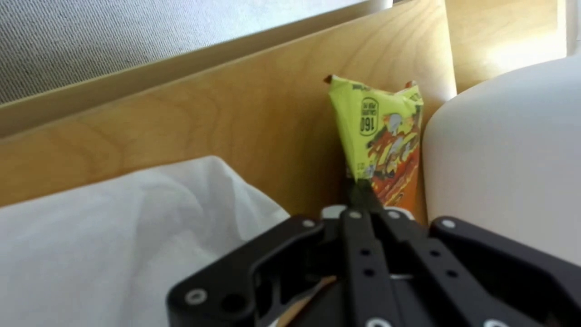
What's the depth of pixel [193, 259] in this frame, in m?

0.121 metres

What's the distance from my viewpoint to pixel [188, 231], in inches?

4.8 inches

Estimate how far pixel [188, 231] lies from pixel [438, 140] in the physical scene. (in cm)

21.5 centimetres

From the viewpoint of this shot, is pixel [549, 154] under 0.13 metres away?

No

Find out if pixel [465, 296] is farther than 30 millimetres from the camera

Yes

